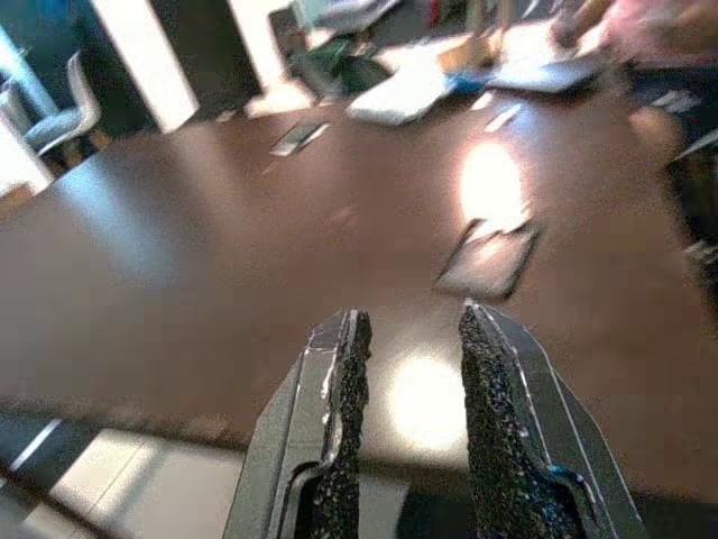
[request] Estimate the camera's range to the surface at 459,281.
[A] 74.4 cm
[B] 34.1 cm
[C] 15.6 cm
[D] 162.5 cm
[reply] [B]
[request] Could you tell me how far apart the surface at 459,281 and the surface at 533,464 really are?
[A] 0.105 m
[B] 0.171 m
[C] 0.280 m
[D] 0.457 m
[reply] [C]
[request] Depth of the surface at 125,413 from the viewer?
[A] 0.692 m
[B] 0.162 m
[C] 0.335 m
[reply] [C]
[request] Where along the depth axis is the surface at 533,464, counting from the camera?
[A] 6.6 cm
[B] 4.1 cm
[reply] [A]
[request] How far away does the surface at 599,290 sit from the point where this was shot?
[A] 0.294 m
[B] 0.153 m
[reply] [A]
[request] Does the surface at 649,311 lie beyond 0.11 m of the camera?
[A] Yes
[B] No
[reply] [A]
